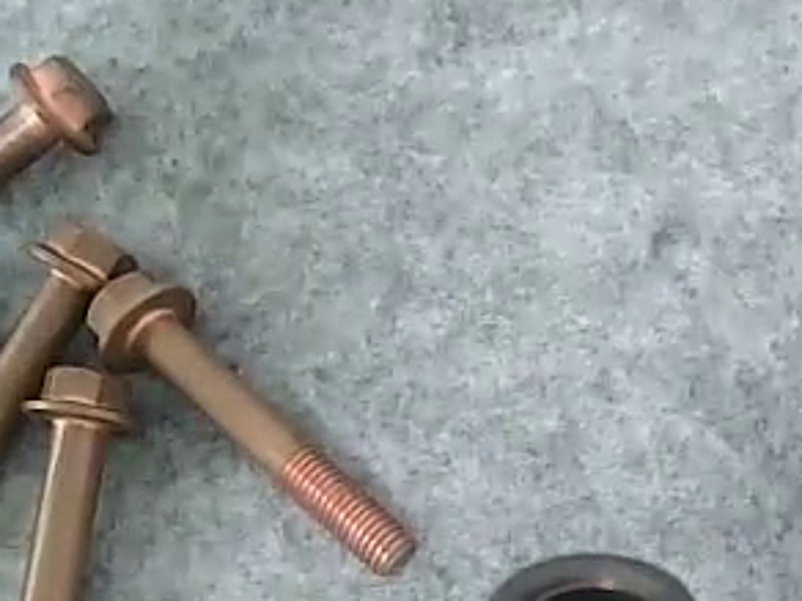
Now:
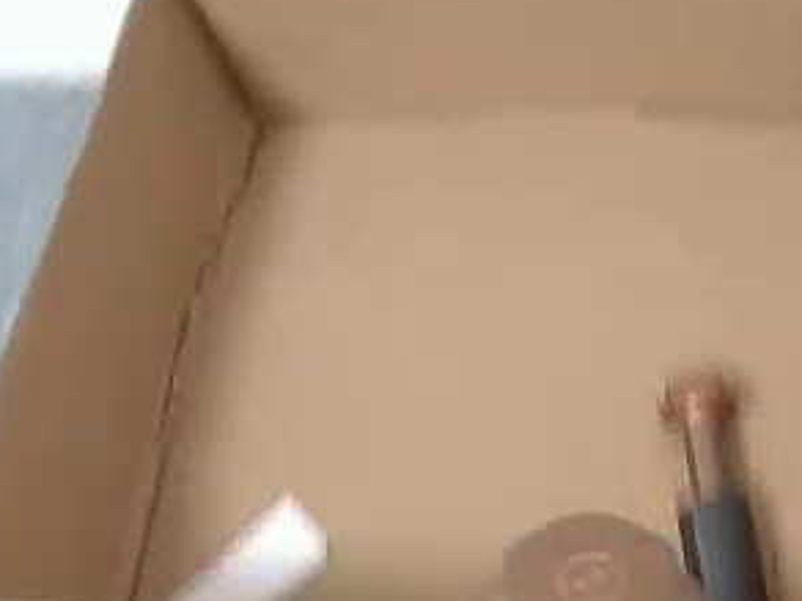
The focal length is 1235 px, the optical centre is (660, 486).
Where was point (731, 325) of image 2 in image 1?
out of view
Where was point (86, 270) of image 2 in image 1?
out of view
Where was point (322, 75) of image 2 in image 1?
out of view
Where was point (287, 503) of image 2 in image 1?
out of view
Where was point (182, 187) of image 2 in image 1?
out of view
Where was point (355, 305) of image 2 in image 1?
out of view
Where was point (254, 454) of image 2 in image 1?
out of view
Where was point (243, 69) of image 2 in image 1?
out of view
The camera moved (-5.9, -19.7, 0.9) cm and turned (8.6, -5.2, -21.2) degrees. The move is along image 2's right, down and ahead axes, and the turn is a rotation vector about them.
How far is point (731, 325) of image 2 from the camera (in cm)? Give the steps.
Same point in image 1: out of view, so can't triangulate
Depth by eye ≈ 34.2 cm
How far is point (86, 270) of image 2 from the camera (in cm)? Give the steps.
Same point in image 1: out of view, so can't triangulate
Depth by eye ≈ 30.7 cm
